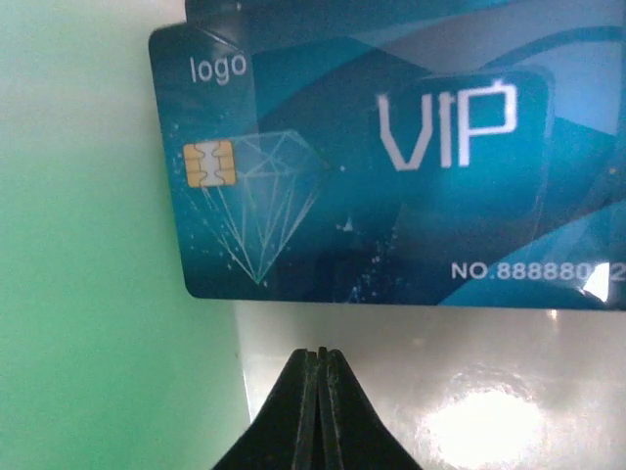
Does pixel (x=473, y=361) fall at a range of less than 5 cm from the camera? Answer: No
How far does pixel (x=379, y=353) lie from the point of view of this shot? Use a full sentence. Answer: The camera is separated from pixel (x=379, y=353) by 10.2 cm.
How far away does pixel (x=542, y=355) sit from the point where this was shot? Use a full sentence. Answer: From where the picture was taken, pixel (x=542, y=355) is about 8.7 cm away.
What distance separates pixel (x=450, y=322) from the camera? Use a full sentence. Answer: The photo places pixel (x=450, y=322) at a depth of 9.4 cm.
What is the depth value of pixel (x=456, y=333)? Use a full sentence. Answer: The camera is separated from pixel (x=456, y=333) by 9.4 cm.
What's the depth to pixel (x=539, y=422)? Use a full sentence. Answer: Pixel (x=539, y=422) is at a depth of 9.0 cm.
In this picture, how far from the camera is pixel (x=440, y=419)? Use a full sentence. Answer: Measured from the camera, pixel (x=440, y=419) is 10.1 cm away.
